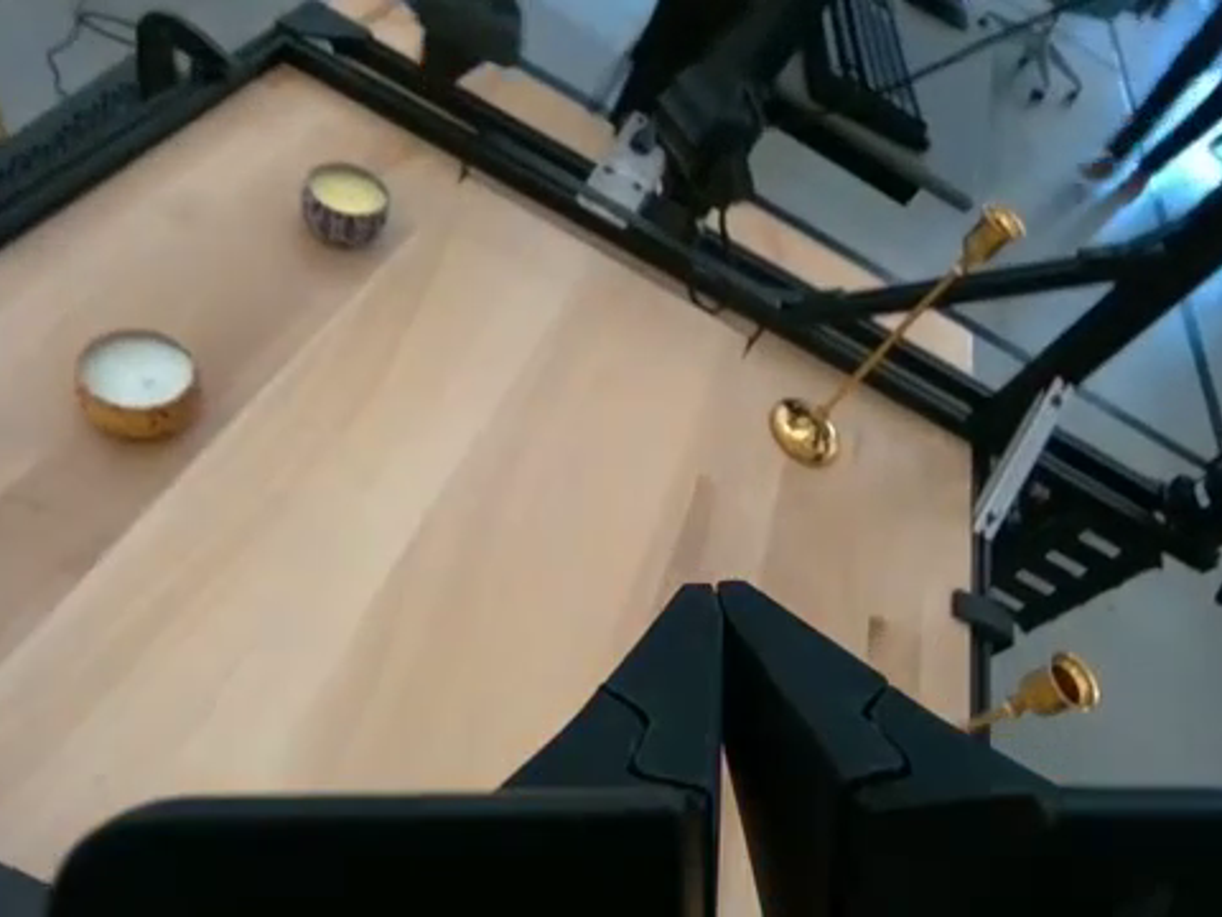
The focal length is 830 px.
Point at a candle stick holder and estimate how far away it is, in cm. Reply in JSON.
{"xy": [803, 421], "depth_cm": 71.4}
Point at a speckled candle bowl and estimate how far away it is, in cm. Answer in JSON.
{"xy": [344, 192], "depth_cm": 62.2}
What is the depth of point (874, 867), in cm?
5.3
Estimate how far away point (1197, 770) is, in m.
1.888
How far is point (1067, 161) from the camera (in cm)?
330.2
